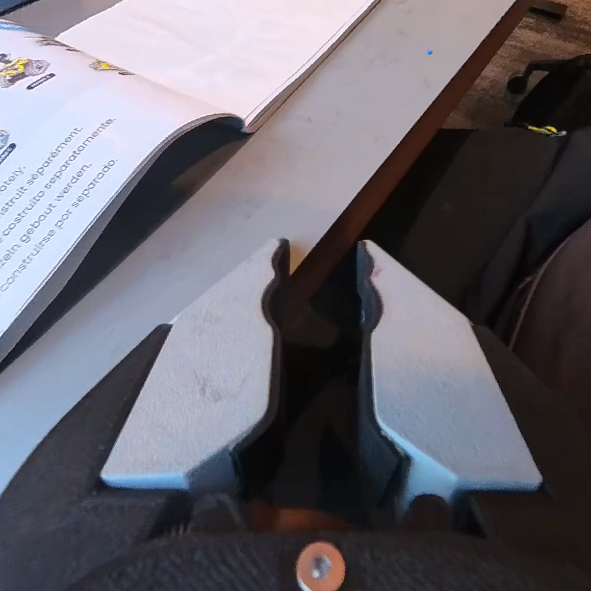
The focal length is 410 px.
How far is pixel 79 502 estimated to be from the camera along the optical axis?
0.211 feet

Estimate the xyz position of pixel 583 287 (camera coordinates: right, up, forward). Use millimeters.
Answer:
(126, 4, 166)

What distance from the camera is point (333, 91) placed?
20.4 cm

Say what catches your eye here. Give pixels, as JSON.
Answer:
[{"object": "open white booklet", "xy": [153, 68]}]

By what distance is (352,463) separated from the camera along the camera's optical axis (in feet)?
0.417

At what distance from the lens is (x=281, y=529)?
119 mm

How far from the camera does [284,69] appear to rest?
20.9cm

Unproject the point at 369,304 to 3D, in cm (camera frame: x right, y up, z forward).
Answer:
(2.1, -0.2, 10.5)

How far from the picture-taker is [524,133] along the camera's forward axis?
306mm

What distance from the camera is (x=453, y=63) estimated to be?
21.2cm

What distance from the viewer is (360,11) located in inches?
9.31
